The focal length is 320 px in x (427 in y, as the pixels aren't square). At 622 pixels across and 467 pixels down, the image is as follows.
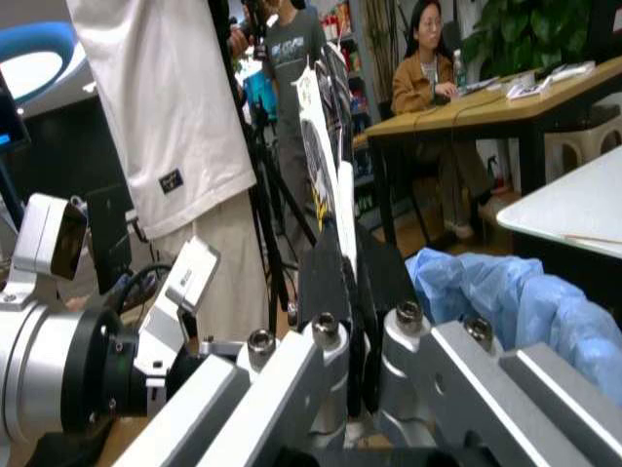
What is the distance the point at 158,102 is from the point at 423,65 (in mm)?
1743

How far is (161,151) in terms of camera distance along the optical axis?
0.67m

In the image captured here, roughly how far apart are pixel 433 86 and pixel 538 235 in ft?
5.81

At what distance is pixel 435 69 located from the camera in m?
1.94

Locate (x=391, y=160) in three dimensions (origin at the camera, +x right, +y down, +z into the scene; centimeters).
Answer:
(54.9, -37.2, 214.7)

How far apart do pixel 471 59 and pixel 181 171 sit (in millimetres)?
2487

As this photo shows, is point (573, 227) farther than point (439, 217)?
No

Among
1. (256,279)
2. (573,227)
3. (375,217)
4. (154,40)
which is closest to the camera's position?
(573,227)

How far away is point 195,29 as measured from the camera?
670 millimetres

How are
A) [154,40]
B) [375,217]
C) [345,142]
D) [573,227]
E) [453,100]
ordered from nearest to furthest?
[345,142] < [573,227] < [154,40] < [453,100] < [375,217]

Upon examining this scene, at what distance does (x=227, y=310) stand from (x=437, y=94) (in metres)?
1.55

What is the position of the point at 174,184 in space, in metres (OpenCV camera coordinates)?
(-0.294, -0.079, 0.683)

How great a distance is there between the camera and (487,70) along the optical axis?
240.0 cm

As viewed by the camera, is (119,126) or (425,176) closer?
(119,126)

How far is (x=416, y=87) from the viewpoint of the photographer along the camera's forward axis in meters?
1.91

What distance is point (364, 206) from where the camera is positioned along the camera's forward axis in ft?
9.37

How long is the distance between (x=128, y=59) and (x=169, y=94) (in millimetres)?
86

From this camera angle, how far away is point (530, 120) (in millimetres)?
956

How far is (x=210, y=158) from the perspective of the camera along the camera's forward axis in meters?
0.70

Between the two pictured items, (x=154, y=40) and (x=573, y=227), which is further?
(x=154, y=40)

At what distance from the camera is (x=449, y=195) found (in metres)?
1.98

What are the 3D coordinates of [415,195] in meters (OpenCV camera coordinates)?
(0.713, -0.193, 2.142)

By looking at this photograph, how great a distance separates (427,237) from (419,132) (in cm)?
85.1
